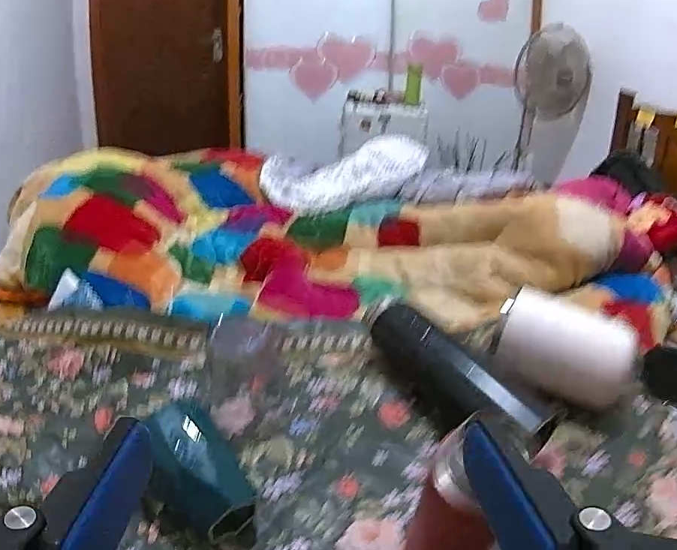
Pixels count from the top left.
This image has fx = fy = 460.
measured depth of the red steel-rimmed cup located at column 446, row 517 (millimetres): 217
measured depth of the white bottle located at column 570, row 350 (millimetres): 376
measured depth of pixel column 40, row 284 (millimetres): 665
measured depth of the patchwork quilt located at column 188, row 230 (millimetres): 885
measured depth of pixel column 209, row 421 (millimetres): 311
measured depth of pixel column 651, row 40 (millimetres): 1277
